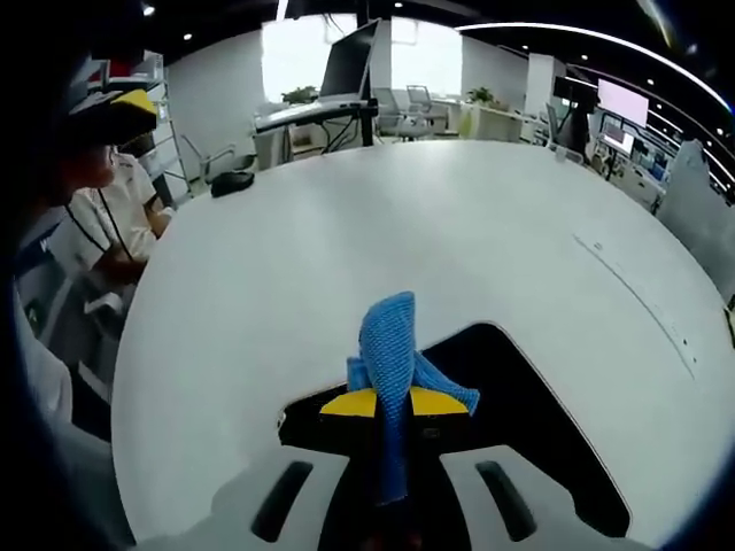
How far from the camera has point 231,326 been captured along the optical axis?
0.547ft

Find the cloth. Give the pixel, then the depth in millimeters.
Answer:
(388, 344), 111 millimeters

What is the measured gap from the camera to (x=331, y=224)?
0.862ft

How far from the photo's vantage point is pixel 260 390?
131 mm

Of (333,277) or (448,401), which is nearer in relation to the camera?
(448,401)

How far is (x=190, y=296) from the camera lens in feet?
0.626

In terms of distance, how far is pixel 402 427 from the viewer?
0.086 m

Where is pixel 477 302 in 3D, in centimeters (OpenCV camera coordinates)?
(7.4, 1.7, 17.9)

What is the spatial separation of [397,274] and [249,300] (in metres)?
0.130

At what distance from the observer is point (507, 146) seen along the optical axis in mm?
601

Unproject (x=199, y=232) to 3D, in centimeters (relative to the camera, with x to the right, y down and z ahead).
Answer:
(-27.2, -7.3, 28.1)

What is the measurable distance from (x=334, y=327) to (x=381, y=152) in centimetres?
44.4

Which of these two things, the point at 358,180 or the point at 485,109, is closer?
the point at 358,180

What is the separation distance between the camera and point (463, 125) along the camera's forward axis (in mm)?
3121

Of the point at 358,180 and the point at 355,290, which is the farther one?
the point at 358,180

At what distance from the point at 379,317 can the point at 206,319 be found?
164 mm

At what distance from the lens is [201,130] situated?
261.7 centimetres

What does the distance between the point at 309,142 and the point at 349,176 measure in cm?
377.8
